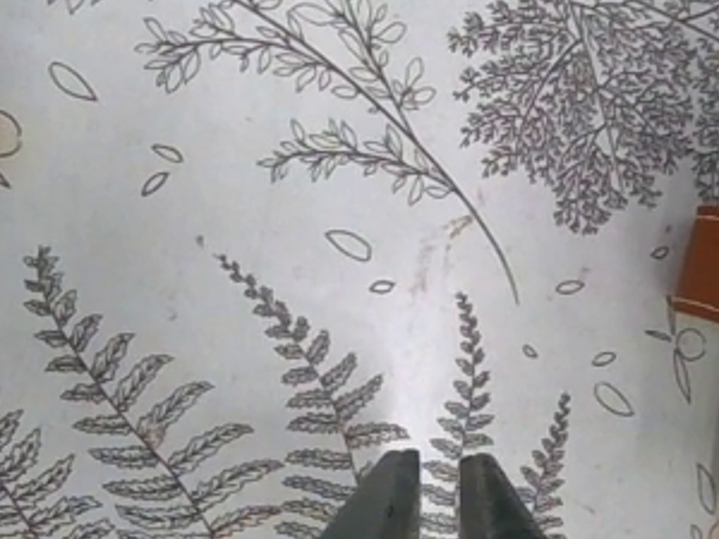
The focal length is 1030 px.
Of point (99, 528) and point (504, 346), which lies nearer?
point (99, 528)

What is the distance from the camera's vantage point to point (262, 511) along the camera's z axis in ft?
0.569

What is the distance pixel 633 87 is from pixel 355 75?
57mm

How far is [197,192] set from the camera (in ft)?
0.571

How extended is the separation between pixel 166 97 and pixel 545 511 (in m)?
0.100

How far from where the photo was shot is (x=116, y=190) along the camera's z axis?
0.559 feet

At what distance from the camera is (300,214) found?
0.179 meters

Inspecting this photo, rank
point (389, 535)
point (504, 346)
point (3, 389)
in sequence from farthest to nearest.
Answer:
1. point (504, 346)
2. point (3, 389)
3. point (389, 535)

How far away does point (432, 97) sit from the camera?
0.615ft

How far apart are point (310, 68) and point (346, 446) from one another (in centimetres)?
6.5

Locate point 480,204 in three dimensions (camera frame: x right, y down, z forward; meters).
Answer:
(0.023, -0.012, 0.189)

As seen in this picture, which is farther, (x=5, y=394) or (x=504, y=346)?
(x=504, y=346)

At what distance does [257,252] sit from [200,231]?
10mm

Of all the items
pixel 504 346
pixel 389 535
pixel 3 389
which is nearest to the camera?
pixel 389 535

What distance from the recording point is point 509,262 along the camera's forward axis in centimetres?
19.0

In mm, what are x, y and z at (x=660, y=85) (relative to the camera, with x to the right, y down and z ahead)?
(60, -36, 202)

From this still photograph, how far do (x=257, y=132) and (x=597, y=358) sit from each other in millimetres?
76

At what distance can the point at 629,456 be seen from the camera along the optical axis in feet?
0.638

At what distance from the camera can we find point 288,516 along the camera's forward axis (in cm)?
17.4

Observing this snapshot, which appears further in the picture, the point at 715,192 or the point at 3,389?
the point at 715,192

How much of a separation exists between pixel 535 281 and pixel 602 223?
1.8cm

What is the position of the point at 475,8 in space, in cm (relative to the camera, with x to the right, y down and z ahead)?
(2.2, -4.7, 19.1)

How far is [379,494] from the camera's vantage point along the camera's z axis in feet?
0.403
